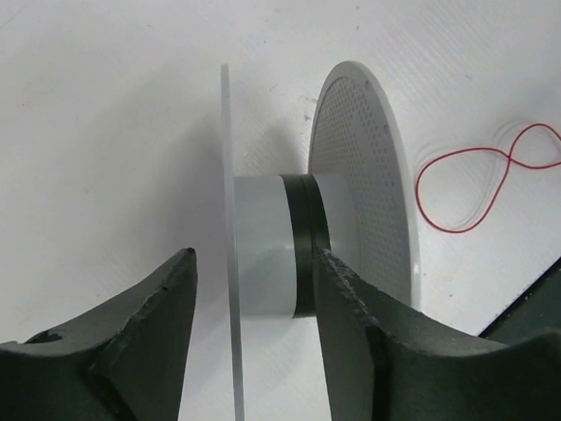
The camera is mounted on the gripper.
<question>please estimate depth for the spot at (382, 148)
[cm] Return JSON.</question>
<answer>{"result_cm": 17.1}</answer>
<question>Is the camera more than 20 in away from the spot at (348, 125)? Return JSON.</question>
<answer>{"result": false}</answer>
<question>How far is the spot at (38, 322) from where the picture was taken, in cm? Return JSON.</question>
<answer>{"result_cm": 32.3}</answer>
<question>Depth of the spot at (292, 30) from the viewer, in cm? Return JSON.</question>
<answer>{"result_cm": 34.2}</answer>
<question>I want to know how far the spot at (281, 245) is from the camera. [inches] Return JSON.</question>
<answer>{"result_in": 8.0}</answer>
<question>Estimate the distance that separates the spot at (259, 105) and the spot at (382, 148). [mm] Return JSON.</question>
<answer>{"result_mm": 189}</answer>
